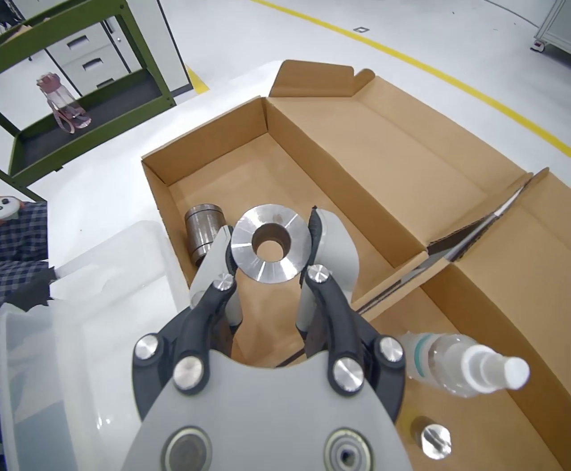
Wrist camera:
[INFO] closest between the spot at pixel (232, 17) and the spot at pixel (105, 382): The spot at pixel (105, 382)
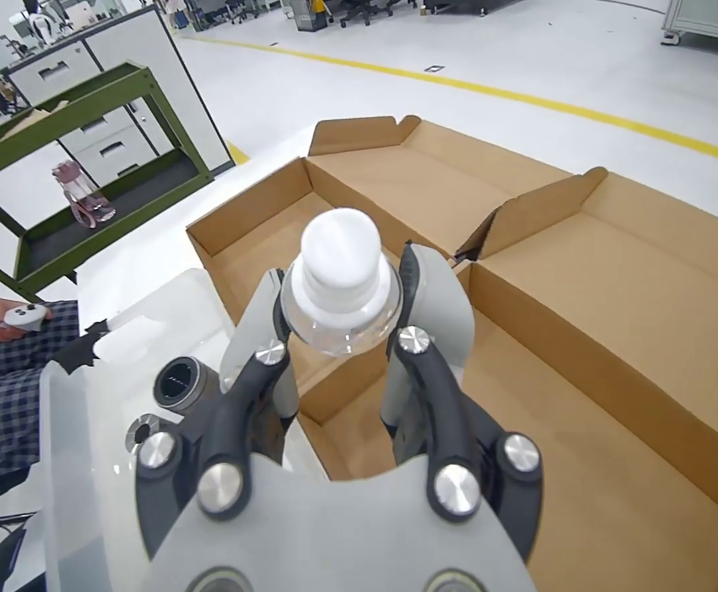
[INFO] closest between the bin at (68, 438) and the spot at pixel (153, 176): The bin at (68, 438)
